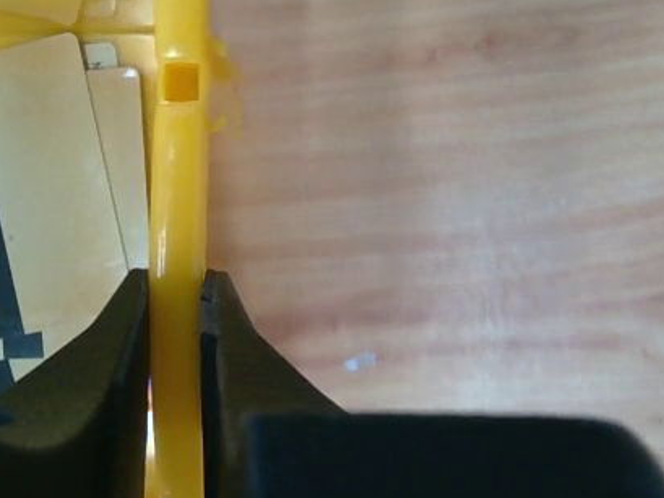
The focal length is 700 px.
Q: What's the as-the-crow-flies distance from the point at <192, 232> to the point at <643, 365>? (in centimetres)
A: 14.7 cm
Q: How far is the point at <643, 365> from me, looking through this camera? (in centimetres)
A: 21.6 cm
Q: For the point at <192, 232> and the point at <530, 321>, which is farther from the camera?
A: the point at <530, 321>
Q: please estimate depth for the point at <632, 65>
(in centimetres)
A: 20.7 cm
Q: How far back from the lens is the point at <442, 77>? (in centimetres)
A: 20.5 cm
